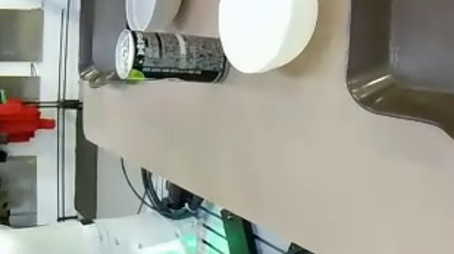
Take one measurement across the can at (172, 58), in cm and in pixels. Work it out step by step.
True span ≈ 4.6 cm
Endpoints: (172, 34), (172, 78)
Apparent span = 78 - 34 = 44 px
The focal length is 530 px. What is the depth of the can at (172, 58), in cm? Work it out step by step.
Distance = focal length × true span / apparent span = 530 × 4.6 / 44 = 55.4 cm
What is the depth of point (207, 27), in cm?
60.9
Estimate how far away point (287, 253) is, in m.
0.704
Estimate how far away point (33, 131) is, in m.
3.816
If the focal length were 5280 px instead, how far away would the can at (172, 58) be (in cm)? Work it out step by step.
Distance = focal length × true span / apparent span = 5280 × 4.6 / 44 = 552.0 cm
